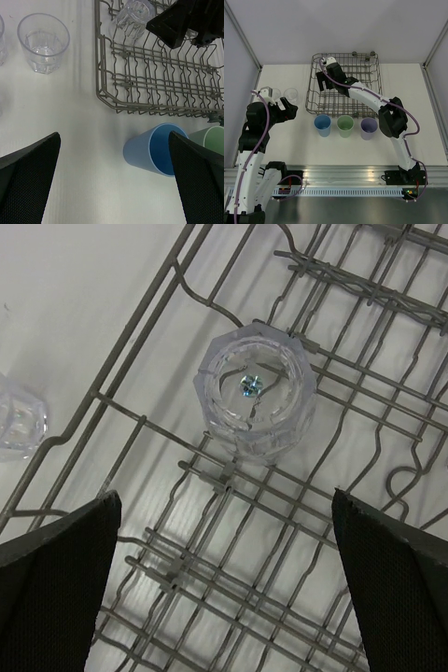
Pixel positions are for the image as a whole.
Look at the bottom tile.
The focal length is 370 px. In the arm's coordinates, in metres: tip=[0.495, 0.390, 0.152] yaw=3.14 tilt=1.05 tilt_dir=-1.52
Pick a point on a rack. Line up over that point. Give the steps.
Rack: at (142, 313)
Going straight down, the gripper lands at: (241, 508)
Gap right in the picture: about -0.057 m
Gap up in the picture: about 0.121 m
Picture right, in the arm's axes = (cos(yaw), sin(yaw)) = (cos(3.14), sin(3.14)) = (-1.000, 0.002)
Picture up, in the arm's axes = (-sin(yaw), cos(yaw)) = (-0.002, -1.000)
Move = gap right * picture right + gap up * picture up = -0.057 * (-1.000, 0.002) + 0.121 * (-0.002, -1.000) = (0.057, -0.121) m
Goal = tip + move = (0.495, 0.390) + (0.057, -0.121) = (0.552, 0.269) m
Length of the move = sqrt(0.057^2 + (-0.121)^2) = 0.134 m
Lined up already (within 0.02 m)? 0.134 >= 0.02, so no
